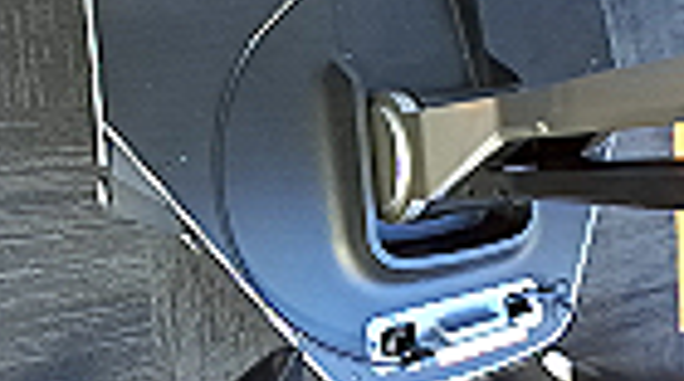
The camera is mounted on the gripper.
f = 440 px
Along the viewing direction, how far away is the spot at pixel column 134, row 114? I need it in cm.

It's roughly 38.4 centimetres from the lens.

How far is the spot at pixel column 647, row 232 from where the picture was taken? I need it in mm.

About 1064 millimetres from the camera.

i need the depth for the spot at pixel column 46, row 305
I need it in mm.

Roughly 612 millimetres from the viewpoint.

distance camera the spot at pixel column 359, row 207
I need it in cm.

43.3 centimetres.

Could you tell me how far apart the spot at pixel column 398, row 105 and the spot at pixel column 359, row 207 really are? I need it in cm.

That's roughly 10.7 centimetres.

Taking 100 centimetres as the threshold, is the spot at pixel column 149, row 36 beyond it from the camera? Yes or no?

no

